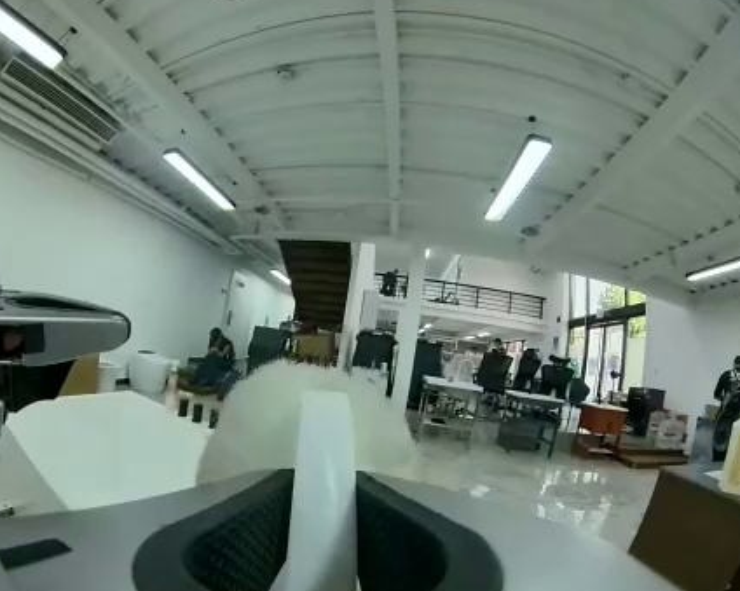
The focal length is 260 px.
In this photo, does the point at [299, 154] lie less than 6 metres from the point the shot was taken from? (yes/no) Yes.
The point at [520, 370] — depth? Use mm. 3802 millimetres.
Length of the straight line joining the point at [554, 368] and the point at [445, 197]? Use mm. 2905 millimetres.
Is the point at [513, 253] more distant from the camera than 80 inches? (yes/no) Yes.
